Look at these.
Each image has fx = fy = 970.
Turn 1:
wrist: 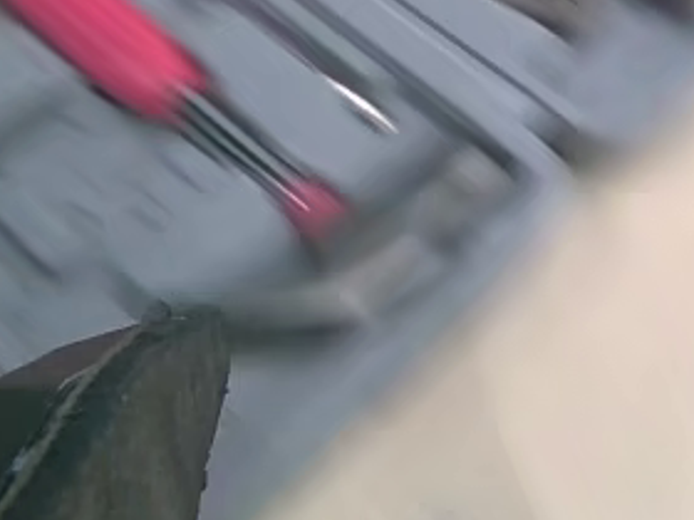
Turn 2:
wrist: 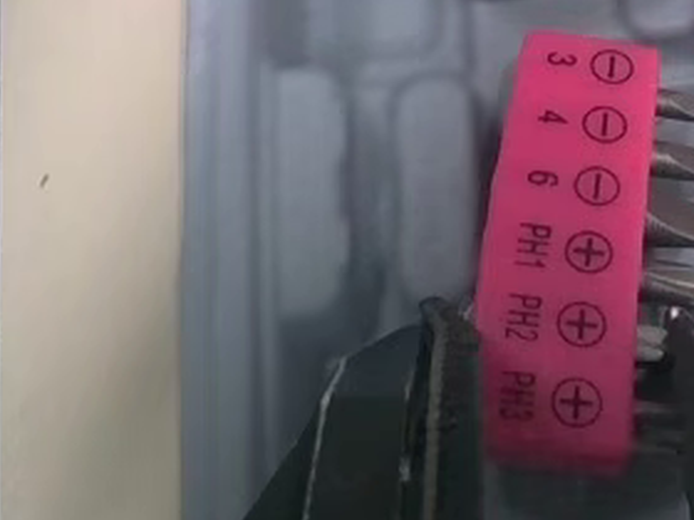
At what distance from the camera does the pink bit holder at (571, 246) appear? 10.0 cm.
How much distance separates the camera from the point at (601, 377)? 9.5 cm.
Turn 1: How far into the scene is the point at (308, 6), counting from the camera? 23.2 cm.
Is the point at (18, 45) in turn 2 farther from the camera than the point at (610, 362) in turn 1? No.
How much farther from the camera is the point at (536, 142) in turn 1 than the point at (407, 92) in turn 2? 9.3 cm.
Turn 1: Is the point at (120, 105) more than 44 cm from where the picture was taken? No.
